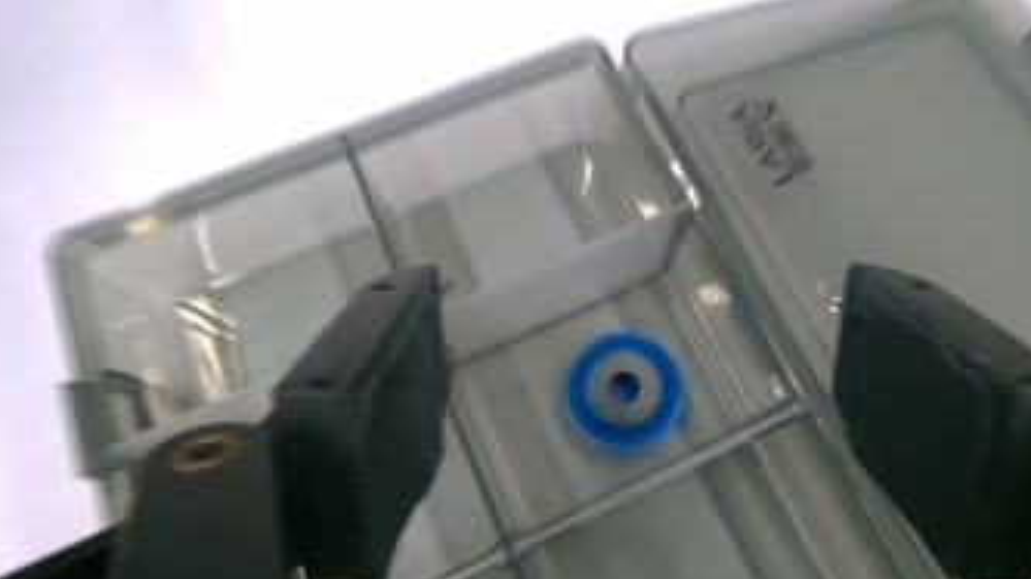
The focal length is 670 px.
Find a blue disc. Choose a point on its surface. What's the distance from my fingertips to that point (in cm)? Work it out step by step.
Where the fingertips would meet: at (633, 321), depth ~ 11.2 cm
Blue disc: at (623, 379), depth ~ 16.9 cm
Ahead = object depth - fingertip depth = 16.9 - 11.2 = 5.7 cm
Right of the fingertips ~ 0.2 cm
Down from the fingertips ~ 1.9 cm
Distance = sqrt(ahead**2 + right**2 + down**2) = sqrt(5.7**2 + 0.2**2 + 1.9**2) = 6.0 cm
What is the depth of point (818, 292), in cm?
17.4
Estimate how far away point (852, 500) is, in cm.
16.6
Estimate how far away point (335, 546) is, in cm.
6.8
